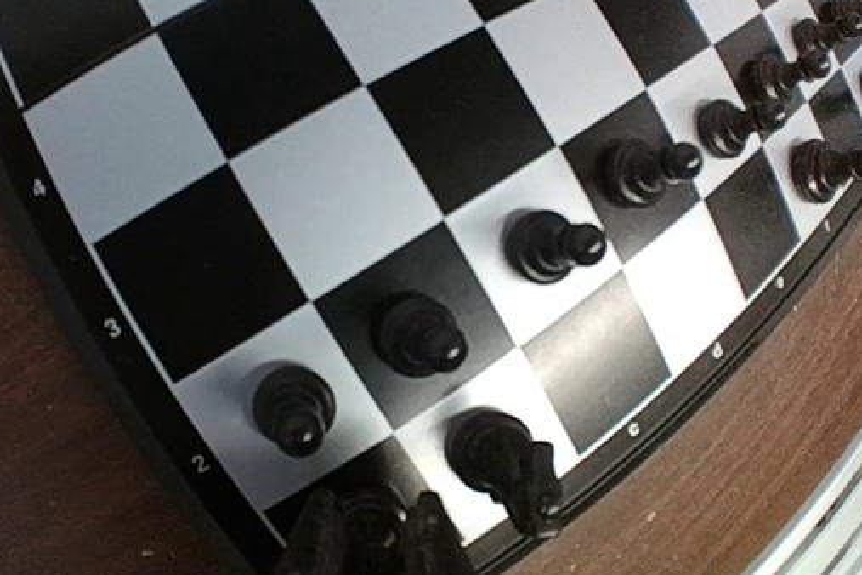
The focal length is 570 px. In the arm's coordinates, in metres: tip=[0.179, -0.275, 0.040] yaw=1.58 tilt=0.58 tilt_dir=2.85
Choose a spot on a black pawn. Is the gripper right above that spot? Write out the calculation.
Black pawn: pixel (548, 247)
Where the gripper would land: (364, 497)
Error right in the image ~ 0.036 m
Error up in the image ~ 0.049 m
Image right, in the arm's axes = (cos(yaw), sin(yaw)) = (cos(1.58), sin(1.58)) = (-0.009, 1.000)
Image up, in the arm's axes = (-sin(yaw), cos(yaw)) = (-1.000, -0.009)
Move = error right * image right + error up * image up = 0.036 * (-0.009, 1.000) + 0.049 * (-1.000, -0.009) = (-0.049, 0.036) m
Target = tip + move = (0.179, -0.275) + (-0.049, 0.036) = (0.130, -0.239) m
Distance to move = sqrt((-0.049)**2 + 0.036**2) = 0.061 m
Lined up (within 0.02 m)? 0.061 >= 0.02, so no
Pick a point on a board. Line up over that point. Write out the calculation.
Board: pixel (276, 46)
Where the gripper would land: (364, 497)
Error right in the image ~ -0.018 m
Error up in the image ~ 0.089 m
Image right, in the arm's axes = (cos(yaw), sin(yaw)) = (cos(1.58), sin(1.58)) = (-0.009, 1.000)
Image up, in the arm's axes = (-sin(yaw), cos(yaw)) = (-1.000, -0.009)
Move = error right * image right + error up * image up = -0.018 * (-0.009, 1.000) + 0.089 * (-1.000, -0.009) = (-0.089, -0.019) m
Target = tip + move = (0.179, -0.275) + (-0.089, -0.019) = (0.090, -0.294) m
Distance to move = sqrt((-0.089)**2 + (-0.019)**2) = 0.091 m
Already lined up (within 0.02 m)? 0.091 >= 0.02, so no
